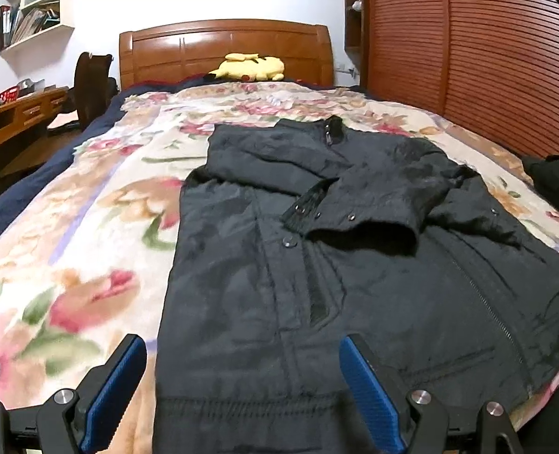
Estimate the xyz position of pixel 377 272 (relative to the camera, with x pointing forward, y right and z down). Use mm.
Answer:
(213, 77, 33)

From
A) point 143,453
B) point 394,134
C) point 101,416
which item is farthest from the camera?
point 394,134

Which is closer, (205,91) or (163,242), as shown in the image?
(163,242)

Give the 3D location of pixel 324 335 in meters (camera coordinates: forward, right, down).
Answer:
(0.156, 0.027, 0.061)

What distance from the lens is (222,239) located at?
0.830 feet

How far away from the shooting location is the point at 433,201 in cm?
29.6

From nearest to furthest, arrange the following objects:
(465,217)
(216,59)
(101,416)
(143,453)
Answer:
(101,416)
(143,453)
(465,217)
(216,59)

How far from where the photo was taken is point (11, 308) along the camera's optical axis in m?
0.159

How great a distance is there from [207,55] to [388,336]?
5.967 feet

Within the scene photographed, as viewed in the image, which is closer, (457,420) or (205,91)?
(457,420)

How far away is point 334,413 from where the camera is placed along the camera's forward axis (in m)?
0.115

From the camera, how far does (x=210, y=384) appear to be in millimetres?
115

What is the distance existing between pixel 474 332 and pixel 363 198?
176mm

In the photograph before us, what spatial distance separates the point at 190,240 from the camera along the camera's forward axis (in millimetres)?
244

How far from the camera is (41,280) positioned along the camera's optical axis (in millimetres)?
196

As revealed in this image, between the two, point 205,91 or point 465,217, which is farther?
point 205,91

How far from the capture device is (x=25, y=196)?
360mm

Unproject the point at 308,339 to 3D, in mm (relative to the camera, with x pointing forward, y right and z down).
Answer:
(153, 17, 63)

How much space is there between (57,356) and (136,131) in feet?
2.424

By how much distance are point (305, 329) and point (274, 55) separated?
1.863 m

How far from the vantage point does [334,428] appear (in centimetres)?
10.8

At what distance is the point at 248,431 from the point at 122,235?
0.781 feet
